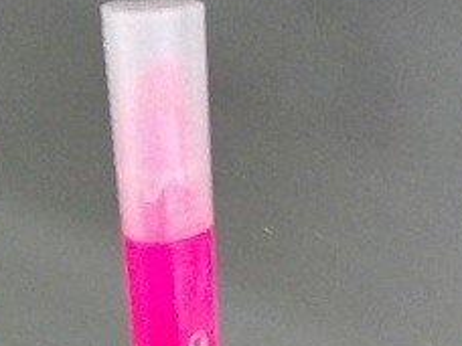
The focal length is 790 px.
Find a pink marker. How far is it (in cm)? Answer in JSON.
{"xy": [152, 35], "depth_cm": 11.6}
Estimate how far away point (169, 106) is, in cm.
12.0
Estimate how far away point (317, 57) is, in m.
0.354
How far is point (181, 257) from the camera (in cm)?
12.9
